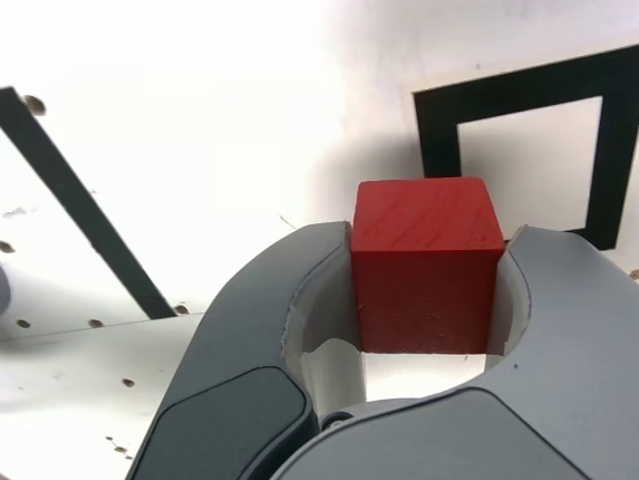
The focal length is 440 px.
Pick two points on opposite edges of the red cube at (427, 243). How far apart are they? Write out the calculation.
Actual size ≈ 5.1 cm
Opposite edges: (427, 180), (427, 352)
Size in the image = 352 - 180 = 172 px
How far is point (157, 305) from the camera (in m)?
0.278
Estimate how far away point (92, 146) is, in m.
0.208
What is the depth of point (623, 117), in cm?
19.2
